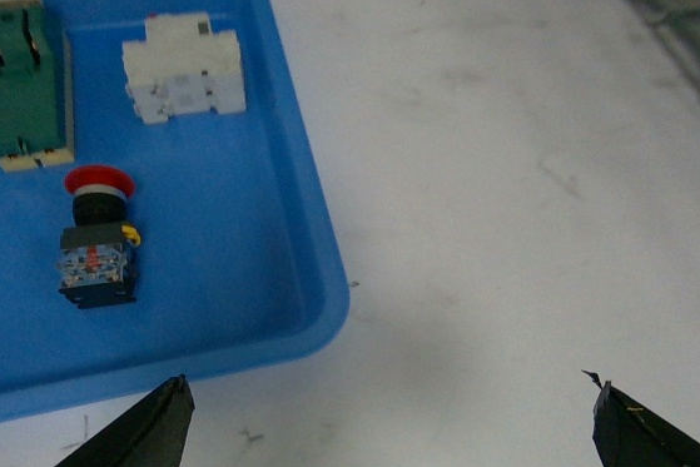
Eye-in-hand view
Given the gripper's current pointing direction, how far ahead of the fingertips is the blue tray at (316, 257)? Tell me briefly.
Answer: About 170 mm.
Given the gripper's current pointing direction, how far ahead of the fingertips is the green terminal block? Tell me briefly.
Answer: About 255 mm.
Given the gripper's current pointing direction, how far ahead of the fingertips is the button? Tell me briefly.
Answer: About 166 mm.
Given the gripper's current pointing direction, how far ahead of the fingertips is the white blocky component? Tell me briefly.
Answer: About 270 mm.
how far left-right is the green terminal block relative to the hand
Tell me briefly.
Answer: Close to 207 mm left.
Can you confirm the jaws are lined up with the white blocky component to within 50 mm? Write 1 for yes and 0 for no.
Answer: 0
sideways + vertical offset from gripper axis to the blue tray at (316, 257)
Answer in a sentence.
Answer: The gripper should go 22 mm left and 61 mm down.
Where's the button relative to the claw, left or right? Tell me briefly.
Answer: Left for the button.
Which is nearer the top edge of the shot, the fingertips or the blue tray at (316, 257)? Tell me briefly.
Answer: The blue tray at (316, 257) is closer to the top edge than the fingertips.
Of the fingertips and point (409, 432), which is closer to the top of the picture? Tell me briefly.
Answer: The fingertips are closer to the top edge than point (409, 432).
